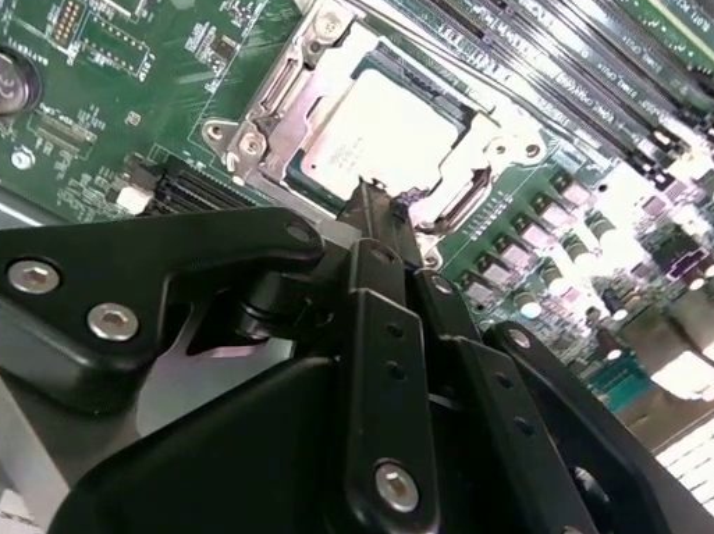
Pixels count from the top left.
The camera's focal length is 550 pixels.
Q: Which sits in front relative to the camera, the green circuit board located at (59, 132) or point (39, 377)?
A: The nearer one is point (39, 377).
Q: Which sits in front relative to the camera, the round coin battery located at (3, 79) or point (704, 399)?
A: The nearer one is the round coin battery located at (3, 79).
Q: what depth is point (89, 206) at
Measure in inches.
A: I'd say 7.9 inches.
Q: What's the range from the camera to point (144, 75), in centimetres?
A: The camera is 17.4 centimetres from point (144, 75).
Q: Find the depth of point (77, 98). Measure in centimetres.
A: Close to 17.7 centimetres.
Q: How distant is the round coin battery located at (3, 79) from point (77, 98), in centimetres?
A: Roughly 2.2 centimetres in a straight line.
